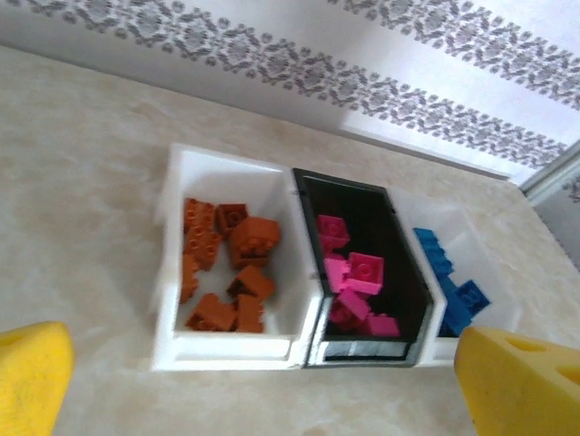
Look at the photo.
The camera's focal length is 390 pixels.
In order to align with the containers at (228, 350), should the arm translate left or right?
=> Easy: left.
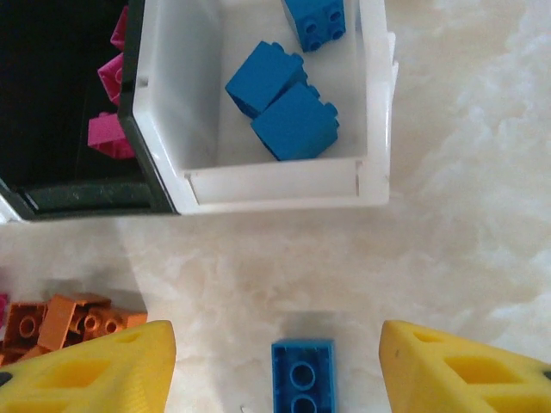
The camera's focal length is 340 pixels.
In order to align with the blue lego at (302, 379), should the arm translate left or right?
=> Easy: right.
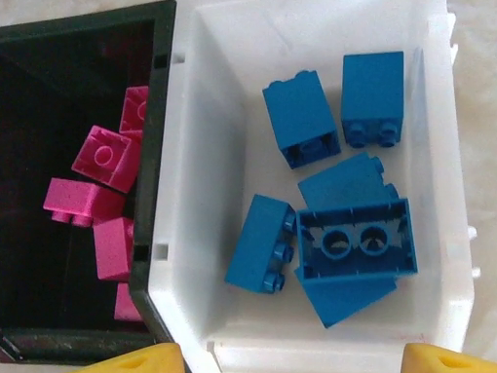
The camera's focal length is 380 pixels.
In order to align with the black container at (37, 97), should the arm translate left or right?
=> Easy: left.
